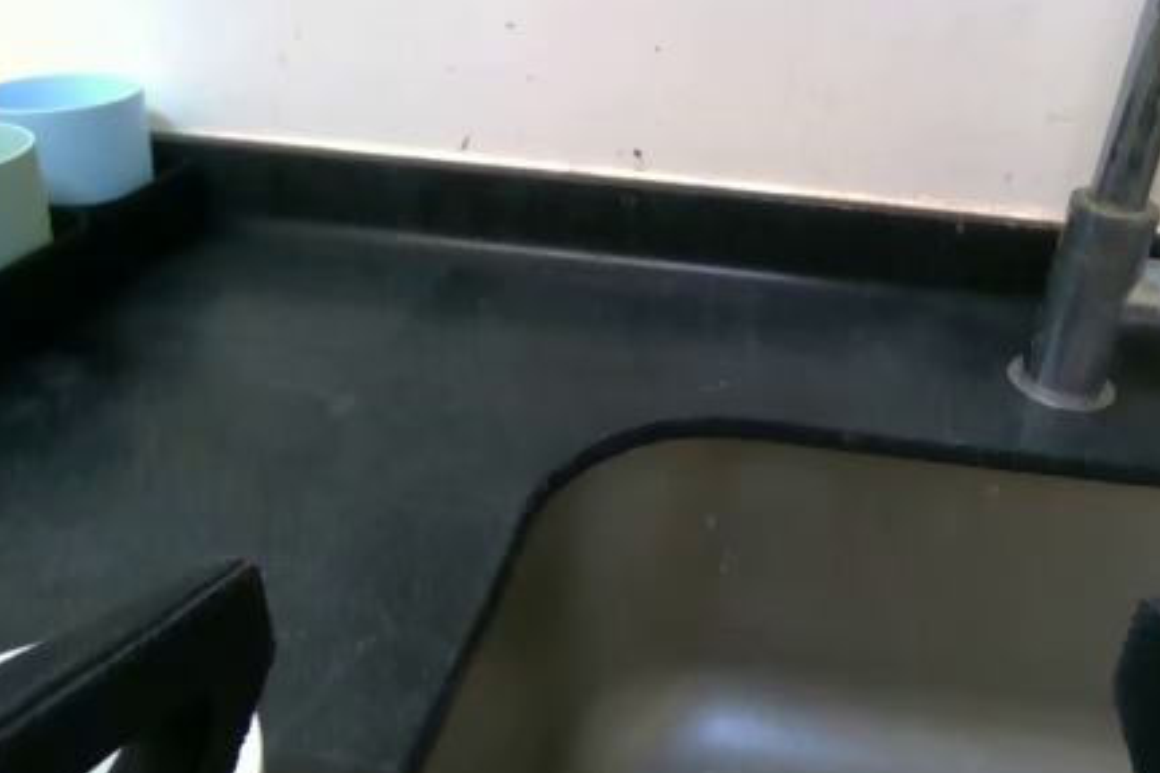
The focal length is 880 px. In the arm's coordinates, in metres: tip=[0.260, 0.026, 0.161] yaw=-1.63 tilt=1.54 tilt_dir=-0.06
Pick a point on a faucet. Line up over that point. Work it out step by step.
Faucet: at (1118, 291)
Where the gripper would land: below the image
Error right in the image ≈ 0.182 m
Error up in the image ≈ 0.271 m
Image right, in the arm's axes = (cos(yaw), sin(yaw)) = (cos(-1.63), sin(-1.63)) = (-0.059, -0.998)
Image up, in the arm's axes = (-sin(yaw), cos(yaw)) = (0.998, -0.059)
Move = error right × image right + error up × image up = 0.182 × (-0.059, -0.998) + 0.271 × (0.998, -0.059) = (0.260, -0.198) m
Target = tip + move = (0.260, 0.026) + (0.260, -0.198) = (0.520, -0.172) m
Length of the move = √(0.260² + (-0.198)²) = 0.327 m
Already lined up (within 0.02 m)? 0.327 ≥ 0.02, so no
